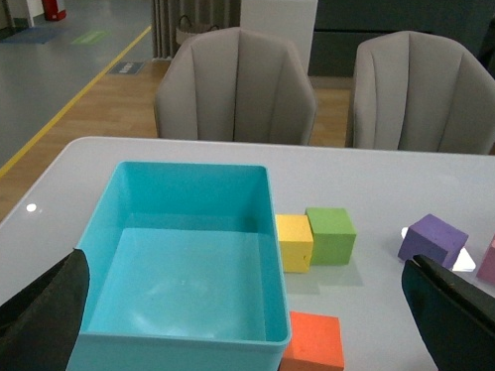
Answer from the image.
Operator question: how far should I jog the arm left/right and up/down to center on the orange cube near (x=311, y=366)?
Adjust 3.8 in to the right and 11.3 in down.
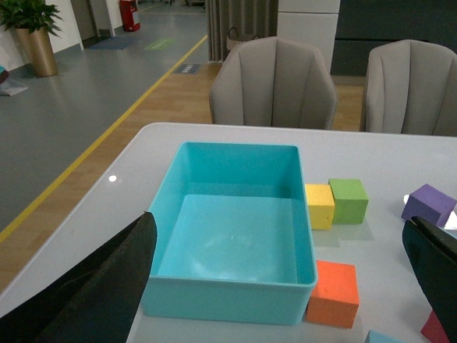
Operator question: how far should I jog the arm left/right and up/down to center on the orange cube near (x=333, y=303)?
Adjust 3.9 in to the right and 11.2 in down.
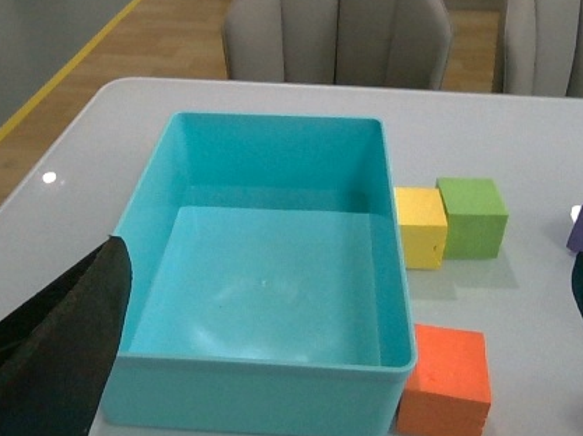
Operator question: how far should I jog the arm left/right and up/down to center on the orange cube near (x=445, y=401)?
Adjust 3.8 in to the right and 11.2 in down.
